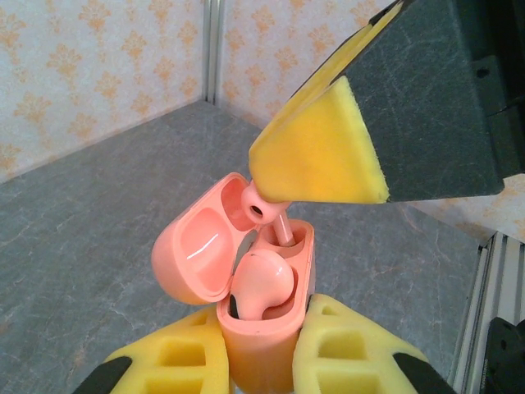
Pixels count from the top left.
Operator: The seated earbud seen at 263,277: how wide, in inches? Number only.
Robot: 0.6
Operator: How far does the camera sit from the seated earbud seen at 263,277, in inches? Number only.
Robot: 2.9
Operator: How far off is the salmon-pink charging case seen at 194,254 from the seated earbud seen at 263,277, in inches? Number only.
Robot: 0.7
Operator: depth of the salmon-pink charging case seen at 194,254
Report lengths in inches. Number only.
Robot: 3.1
